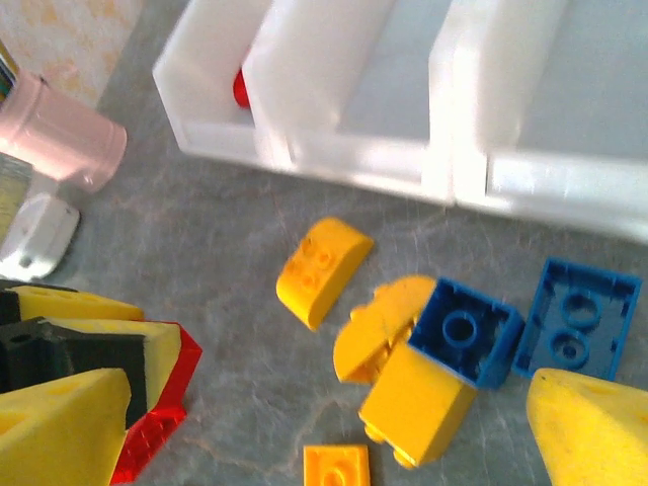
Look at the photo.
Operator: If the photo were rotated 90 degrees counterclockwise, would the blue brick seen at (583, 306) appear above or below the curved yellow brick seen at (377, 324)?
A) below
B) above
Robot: B
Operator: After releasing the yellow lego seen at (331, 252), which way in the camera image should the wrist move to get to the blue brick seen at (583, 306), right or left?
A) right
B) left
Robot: A
